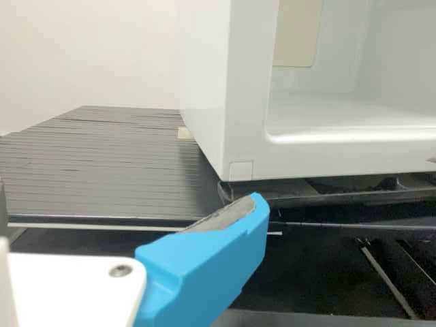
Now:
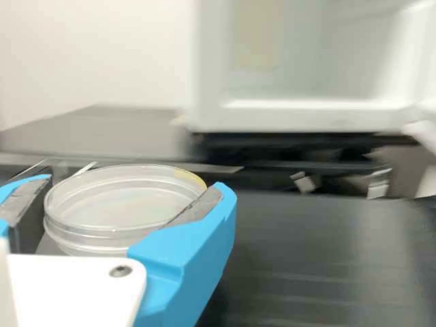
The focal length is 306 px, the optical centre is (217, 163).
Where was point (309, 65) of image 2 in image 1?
[335, 71]
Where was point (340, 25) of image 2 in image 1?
[376, 22]
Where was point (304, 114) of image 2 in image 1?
[369, 158]
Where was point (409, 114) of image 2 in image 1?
out of view
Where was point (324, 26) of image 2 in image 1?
[355, 23]
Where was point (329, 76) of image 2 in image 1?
[360, 85]
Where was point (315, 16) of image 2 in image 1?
[344, 11]
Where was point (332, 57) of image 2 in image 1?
[365, 62]
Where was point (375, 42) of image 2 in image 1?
[432, 47]
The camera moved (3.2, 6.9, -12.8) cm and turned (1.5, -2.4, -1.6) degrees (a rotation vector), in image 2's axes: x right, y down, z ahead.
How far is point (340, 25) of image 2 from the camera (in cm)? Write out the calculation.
Match in image 1: (376, 22)
Lens distortion: small
With the camera's turn undone = (376, 22) rotated by (-1.5, 2.4, 1.6) degrees = (395, 33)
Parallax in x = 395 - 340 = 55 px
Pixels from centre = 395 - 217 = 178 px
Depth = (focal length * move right - pixels from centre * move ahead) / parallax = (306 * 3.2 - 178 * (-12.8)) / 55 = (979.2 - (-2278.4)) / 55 = 3257.6 / 55 = 59.2 cm
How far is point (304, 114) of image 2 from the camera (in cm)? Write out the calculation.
Match in image 1: (369, 158)
Lens distortion: small
With the camera's turn undone = (369, 158) rotated by (-1.5, 2.4, 1.6) degrees = (385, 171)
Parallax in x = 385 - 304 = 81 px
Pixels from centre = 385 - 217 = 168 px
Depth = (focal length * move right - pixels from centre * move ahead) / parallax = (306 * 3.2 - 168 * (-12.8)) / 81 = (979.2 - (-2150.4)) / 81 = 3129.6 / 81 = 38.6 cm
